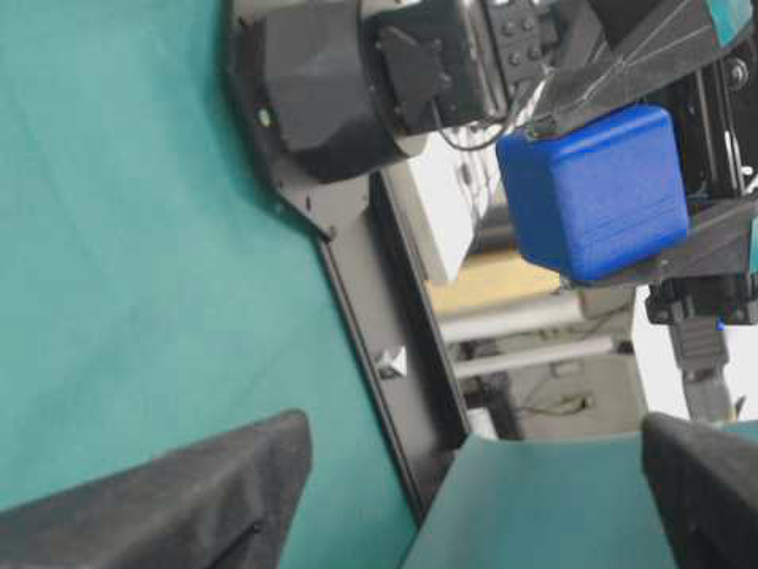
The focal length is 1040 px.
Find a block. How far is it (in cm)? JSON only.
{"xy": [596, 189], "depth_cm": 28.5}
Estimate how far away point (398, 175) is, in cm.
103.2
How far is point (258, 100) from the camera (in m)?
0.67
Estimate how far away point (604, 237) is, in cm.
29.1
